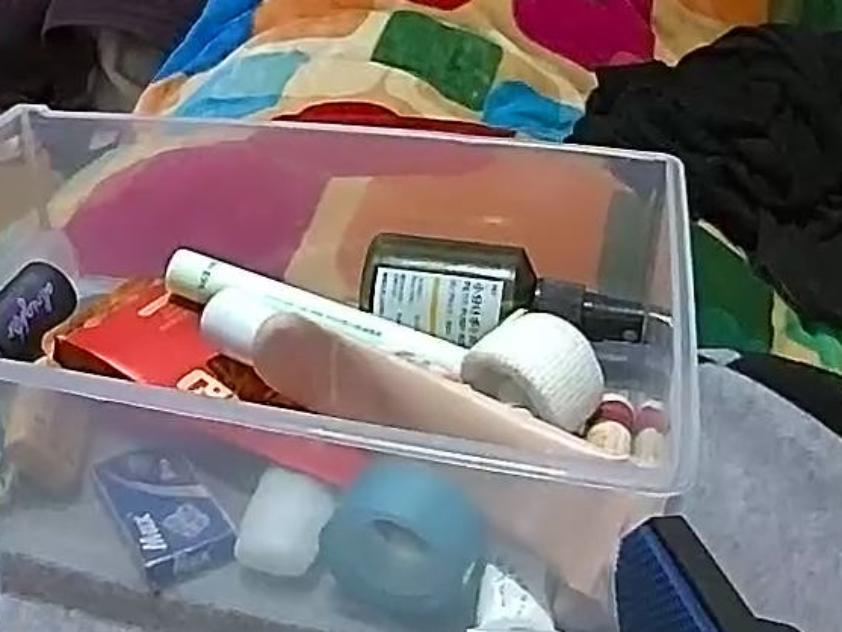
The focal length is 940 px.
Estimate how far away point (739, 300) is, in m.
0.510
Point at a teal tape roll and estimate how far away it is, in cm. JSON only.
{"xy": [402, 520], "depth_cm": 19.6}
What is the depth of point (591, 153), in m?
0.298
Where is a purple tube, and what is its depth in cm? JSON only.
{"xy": [17, 316], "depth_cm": 32.2}
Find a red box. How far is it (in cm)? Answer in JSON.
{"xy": [153, 346], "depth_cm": 29.8}
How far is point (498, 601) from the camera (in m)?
0.202
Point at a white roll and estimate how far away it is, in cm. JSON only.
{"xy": [538, 369], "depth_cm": 25.7}
